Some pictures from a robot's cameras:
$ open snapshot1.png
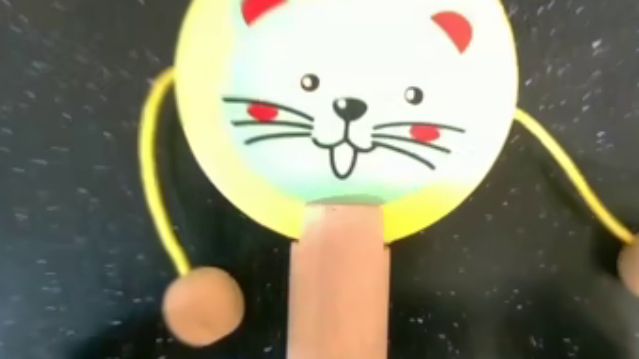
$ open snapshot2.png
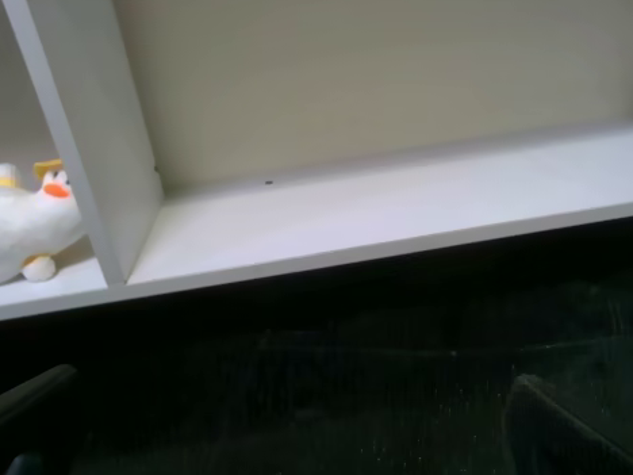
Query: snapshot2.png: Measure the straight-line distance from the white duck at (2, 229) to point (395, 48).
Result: roughly 0.361 m
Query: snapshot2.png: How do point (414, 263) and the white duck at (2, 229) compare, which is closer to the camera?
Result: the white duck at (2, 229)
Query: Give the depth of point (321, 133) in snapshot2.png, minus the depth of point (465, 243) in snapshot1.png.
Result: 0.341 m
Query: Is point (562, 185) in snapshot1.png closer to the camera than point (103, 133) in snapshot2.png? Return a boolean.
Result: true
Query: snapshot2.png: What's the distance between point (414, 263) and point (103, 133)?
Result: roughly 0.282 m
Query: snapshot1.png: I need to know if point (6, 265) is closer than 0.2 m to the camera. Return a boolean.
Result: true
